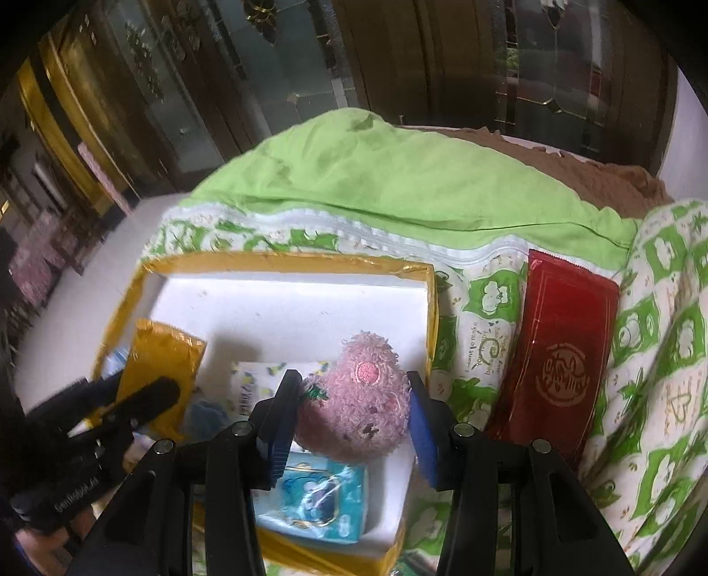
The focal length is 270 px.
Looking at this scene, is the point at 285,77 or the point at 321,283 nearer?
the point at 321,283

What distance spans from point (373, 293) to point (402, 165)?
13.0cm

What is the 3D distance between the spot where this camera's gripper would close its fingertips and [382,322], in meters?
0.06

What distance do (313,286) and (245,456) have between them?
15.2 cm

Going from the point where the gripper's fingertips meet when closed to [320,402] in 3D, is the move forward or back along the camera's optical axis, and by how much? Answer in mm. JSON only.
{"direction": "back", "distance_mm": 28}

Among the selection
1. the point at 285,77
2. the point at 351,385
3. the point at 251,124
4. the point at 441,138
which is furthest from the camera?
the point at 251,124

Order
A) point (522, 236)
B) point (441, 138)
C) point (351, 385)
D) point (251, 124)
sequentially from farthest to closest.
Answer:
point (251, 124) → point (441, 138) → point (522, 236) → point (351, 385)

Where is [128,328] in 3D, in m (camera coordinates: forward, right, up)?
(0.222, -0.238, -0.024)

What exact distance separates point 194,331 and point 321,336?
12.6 cm

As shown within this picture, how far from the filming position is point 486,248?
0.605 feet

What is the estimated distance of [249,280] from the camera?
0.23 metres

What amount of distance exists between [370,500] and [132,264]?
1795 mm

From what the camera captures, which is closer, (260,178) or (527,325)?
(527,325)

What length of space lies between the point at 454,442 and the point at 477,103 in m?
0.85

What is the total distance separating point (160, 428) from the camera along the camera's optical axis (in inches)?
4.99

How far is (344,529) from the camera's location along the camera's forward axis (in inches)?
4.49

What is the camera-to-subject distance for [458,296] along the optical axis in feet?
0.56

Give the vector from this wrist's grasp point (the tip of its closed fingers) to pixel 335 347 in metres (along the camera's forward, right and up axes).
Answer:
(0.055, -0.011, 0.008)

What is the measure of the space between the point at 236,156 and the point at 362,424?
1391 mm

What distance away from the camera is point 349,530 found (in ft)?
0.37

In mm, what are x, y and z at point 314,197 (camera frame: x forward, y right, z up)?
(208, -28, 88)

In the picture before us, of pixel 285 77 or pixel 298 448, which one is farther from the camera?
pixel 285 77

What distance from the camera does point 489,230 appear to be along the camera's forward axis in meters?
0.19

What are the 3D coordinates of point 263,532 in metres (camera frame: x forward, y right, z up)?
(0.116, -0.052, -0.137)

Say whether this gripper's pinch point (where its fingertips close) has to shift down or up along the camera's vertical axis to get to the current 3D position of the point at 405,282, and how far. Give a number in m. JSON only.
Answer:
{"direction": "up", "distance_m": 0.052}

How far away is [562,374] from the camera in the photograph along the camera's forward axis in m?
0.12

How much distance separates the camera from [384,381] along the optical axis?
0.10m
